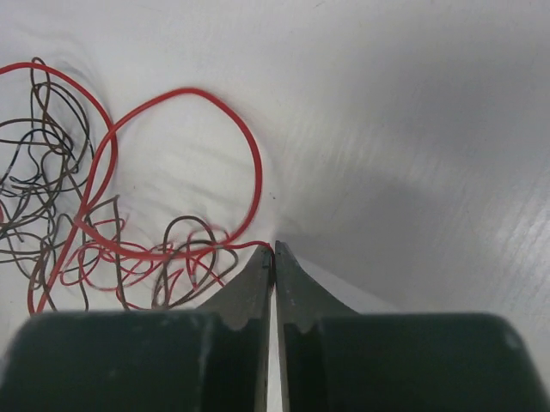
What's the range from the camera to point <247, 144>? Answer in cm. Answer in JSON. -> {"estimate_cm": 16.2}
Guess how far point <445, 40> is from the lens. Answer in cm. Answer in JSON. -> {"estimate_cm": 11.8}
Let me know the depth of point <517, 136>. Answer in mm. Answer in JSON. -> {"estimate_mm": 110}
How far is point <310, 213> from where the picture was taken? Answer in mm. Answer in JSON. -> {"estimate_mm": 149}
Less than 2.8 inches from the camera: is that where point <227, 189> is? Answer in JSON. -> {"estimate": false}
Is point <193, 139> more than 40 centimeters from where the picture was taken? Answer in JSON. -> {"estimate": false}
